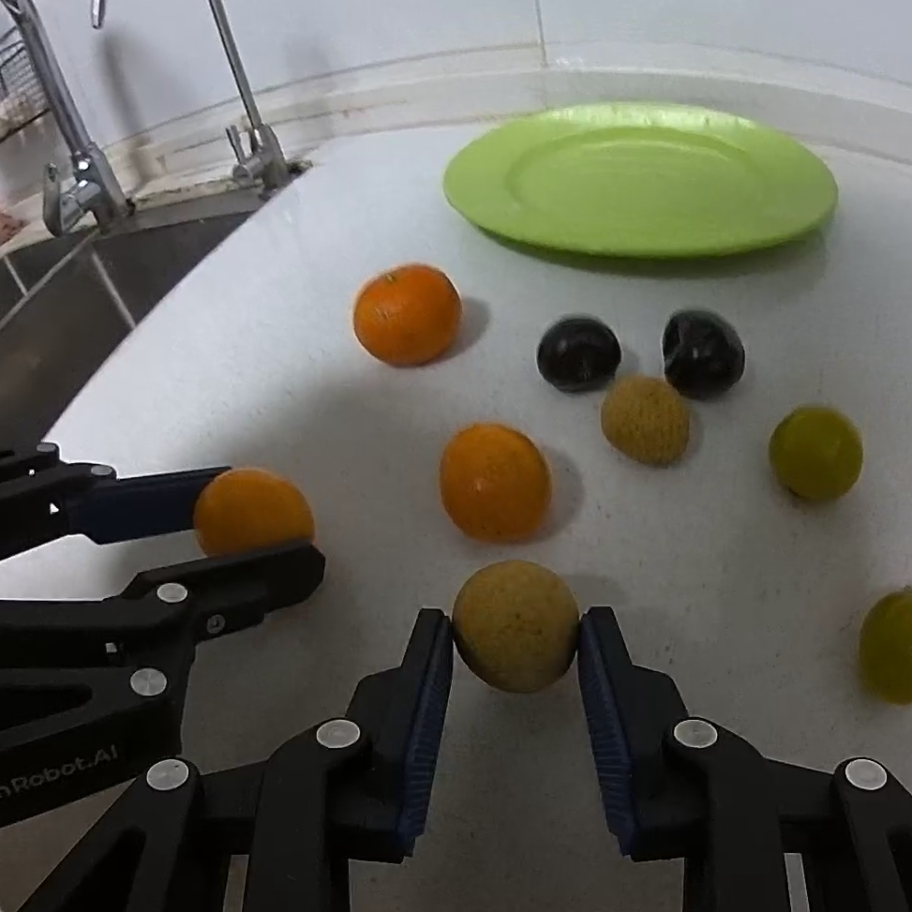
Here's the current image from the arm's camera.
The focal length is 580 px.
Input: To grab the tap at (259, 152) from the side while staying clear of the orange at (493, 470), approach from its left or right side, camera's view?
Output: Left
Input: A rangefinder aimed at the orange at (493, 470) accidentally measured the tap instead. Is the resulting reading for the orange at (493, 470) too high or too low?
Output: Too high
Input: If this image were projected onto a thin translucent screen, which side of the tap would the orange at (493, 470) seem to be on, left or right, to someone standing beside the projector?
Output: Right
